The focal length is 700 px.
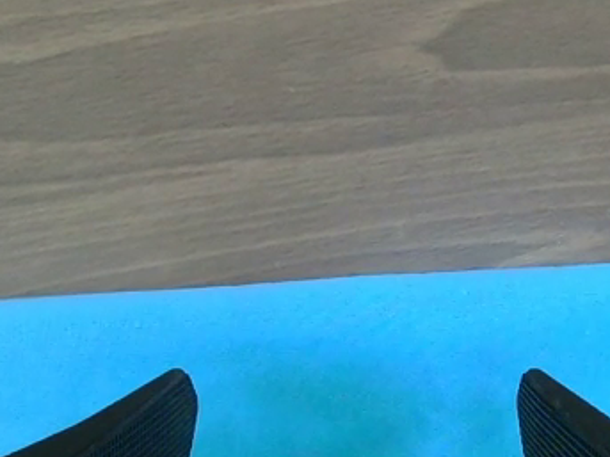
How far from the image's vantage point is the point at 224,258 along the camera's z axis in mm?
204

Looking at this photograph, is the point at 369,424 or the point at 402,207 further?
the point at 402,207

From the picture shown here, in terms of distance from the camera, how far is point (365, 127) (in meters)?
0.220

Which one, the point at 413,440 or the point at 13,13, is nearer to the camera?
the point at 413,440

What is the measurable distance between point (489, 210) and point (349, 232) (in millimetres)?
46

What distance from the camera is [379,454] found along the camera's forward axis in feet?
0.624

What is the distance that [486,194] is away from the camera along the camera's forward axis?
21.8 centimetres

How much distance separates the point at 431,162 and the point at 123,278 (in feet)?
0.322

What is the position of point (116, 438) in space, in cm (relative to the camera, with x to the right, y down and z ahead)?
(-2.9, 3.3, 10.9)

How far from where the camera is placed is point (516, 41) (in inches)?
9.26

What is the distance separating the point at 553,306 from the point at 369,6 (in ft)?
0.372

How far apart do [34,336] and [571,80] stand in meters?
0.185

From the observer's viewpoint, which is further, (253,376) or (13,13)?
(13,13)

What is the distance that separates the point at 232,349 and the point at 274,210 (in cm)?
4.3

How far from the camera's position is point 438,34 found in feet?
0.762

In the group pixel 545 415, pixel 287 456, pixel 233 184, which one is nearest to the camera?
pixel 545 415

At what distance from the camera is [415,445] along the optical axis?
0.192 m

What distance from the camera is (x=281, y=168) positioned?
21.3 cm

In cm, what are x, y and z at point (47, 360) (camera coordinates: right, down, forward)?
(-6.8, 3.5, 19.0)

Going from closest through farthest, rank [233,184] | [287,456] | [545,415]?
[545,415] < [287,456] < [233,184]

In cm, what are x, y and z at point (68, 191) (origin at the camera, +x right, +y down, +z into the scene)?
(-6.6, -1.0, 20.5)

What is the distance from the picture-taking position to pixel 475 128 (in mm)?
224

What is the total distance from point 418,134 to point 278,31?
5.4 centimetres
